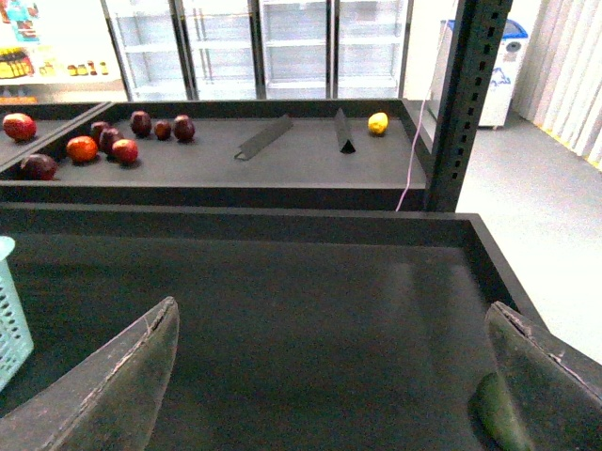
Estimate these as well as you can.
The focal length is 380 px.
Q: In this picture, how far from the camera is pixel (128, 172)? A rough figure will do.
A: Close to 108 centimeters.
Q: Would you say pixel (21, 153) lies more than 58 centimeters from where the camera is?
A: yes
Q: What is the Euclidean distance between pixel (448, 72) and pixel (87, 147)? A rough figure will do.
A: About 105 centimeters, straight-line.
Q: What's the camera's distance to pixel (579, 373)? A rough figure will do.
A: I'd say 7 centimeters.
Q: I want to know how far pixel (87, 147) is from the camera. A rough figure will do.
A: That's 116 centimeters.
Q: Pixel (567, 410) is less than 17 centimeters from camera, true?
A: yes
